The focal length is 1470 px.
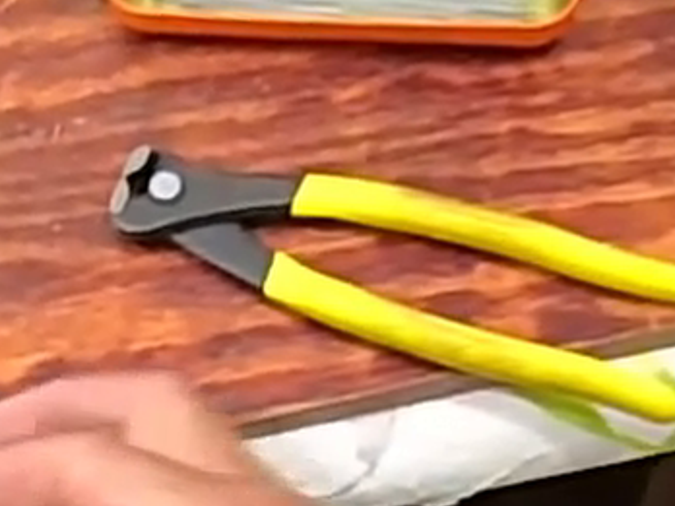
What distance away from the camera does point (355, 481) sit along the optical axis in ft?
1.366

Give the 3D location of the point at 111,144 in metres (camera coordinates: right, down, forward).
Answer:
(-0.069, -0.033, 0.447)

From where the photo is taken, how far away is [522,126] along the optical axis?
0.450m

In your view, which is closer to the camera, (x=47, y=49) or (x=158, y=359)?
(x=158, y=359)

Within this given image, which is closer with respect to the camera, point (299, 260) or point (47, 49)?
point (299, 260)

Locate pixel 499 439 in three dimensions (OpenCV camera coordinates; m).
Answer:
(0.046, 0.053, 0.423)

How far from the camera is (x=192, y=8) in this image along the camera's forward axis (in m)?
0.475

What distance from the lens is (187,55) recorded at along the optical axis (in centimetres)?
46.3

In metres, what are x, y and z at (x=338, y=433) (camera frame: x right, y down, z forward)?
(0.000, 0.051, 0.414)

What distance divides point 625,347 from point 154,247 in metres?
0.137

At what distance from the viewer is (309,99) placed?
45.3cm

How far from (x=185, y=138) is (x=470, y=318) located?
10.3cm

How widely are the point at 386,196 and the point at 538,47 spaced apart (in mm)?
77

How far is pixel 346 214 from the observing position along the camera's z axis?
42.1 cm

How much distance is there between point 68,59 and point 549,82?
151 millimetres

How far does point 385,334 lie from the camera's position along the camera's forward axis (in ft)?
1.324

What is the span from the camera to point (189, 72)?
18.06 inches

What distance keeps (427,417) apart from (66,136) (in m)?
0.139

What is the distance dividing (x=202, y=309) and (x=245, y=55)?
89 millimetres

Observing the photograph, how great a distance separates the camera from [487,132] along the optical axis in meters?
0.449
